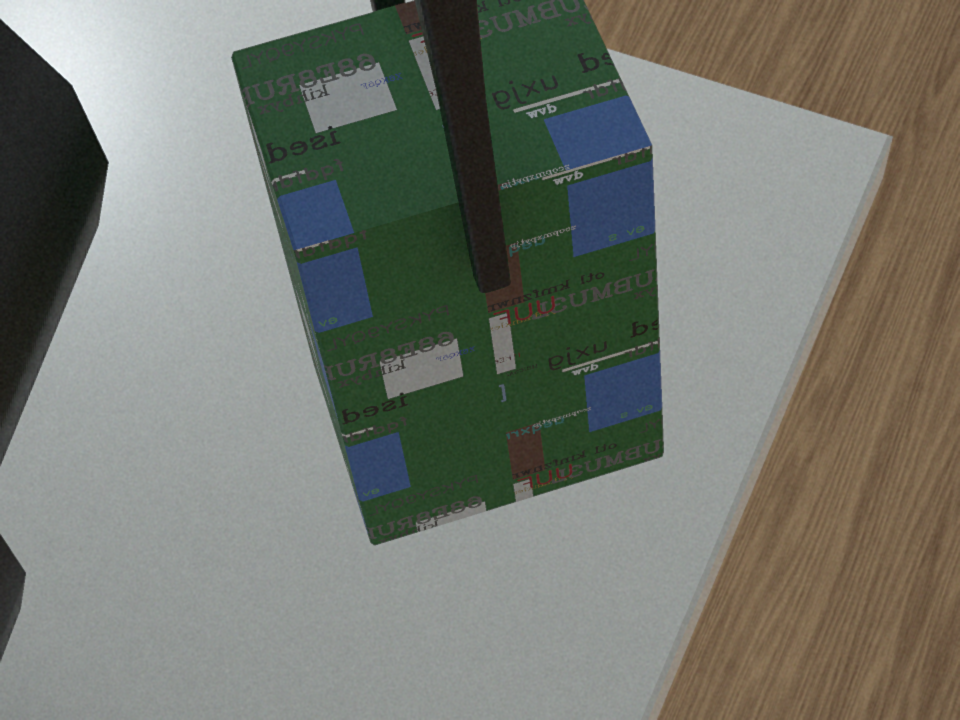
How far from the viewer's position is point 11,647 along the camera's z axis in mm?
742

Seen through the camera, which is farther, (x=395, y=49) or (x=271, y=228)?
(x=271, y=228)

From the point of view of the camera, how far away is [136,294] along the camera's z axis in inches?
32.92

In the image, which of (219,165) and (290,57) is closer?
(290,57)

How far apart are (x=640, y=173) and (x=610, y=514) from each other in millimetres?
334

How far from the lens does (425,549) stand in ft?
2.519

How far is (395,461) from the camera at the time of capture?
517 millimetres

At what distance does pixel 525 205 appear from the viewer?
17.92 inches

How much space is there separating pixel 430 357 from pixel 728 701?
1277 mm

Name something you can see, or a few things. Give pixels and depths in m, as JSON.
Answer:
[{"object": "box", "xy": [404, 285], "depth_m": 0.464}]

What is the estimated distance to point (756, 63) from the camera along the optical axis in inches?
84.48

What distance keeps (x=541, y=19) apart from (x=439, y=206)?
0.057 m

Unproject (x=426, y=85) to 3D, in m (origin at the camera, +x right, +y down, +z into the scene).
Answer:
(-0.012, -0.060, 0.468)

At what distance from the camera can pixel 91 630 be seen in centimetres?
74.6

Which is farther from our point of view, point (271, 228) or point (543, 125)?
point (271, 228)

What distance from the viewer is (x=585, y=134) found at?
1.494 feet

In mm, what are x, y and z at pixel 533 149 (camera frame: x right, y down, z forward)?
(11, -45, 454)

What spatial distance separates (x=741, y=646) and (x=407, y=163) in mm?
1340
